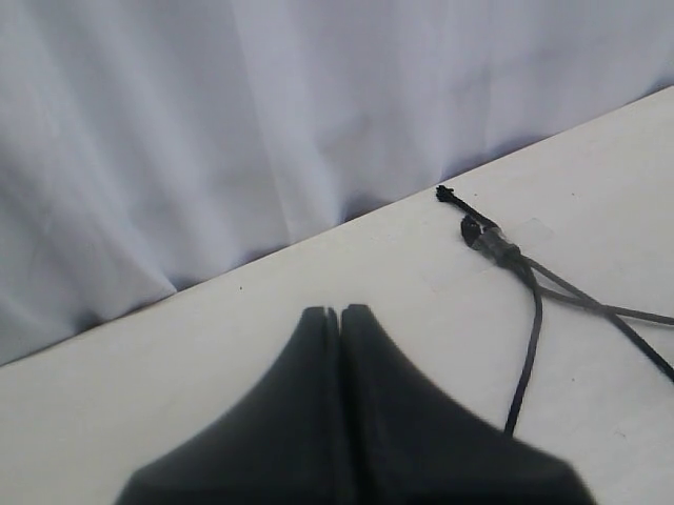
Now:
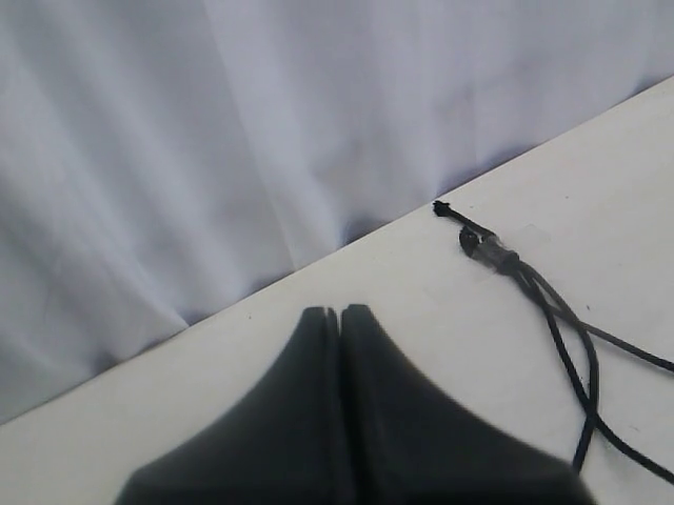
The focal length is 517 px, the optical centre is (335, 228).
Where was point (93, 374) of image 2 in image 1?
[75, 331]
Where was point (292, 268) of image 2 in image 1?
[288, 241]
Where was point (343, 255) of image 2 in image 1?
[342, 233]
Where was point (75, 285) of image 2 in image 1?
[63, 243]
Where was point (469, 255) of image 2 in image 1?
[469, 244]
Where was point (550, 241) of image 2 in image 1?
[552, 237]
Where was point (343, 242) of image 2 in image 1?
[342, 219]
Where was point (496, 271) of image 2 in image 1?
[496, 264]
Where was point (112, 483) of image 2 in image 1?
[90, 445]
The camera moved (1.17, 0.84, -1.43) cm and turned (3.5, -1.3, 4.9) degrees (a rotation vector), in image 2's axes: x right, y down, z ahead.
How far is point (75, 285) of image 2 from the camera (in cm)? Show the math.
In image 1: (63, 243)
Lens distortion: small
With the camera's turn undone = (63, 243) rotated by (-3.5, 1.3, -4.9) degrees = (80, 297)
Shift in y = 297 − 285 = 12 px
Pixels from centre = 297 − 228 = 69 px
Depth = (focal length × move down − pixels from centre × move ahead) ÷ shift = (517 × 0.84 − 69 × (-1.43)) ÷ 12 = (434.28 − (-98.67)) ÷ 12 = 532.95 ÷ 12 = 44.4 cm
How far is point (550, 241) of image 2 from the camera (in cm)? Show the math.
In image 1: (552, 237)
Lens distortion: small
With the camera's turn undone = (552, 237) rotated by (-3.5, 1.3, -4.9) degrees = (568, 250)
Shift in x = 568 − 550 = 18 px
Pixels from centre = 568 − 335 = 233 px
Depth = (focal length × move right − pixels from centre × move ahead) ÷ shift = (517 × 1.17 − 233 × (-1.43)) ÷ 18 = (604.89 − (-333.19)) ÷ 18 = 938.08 ÷ 18 = 52.1 cm
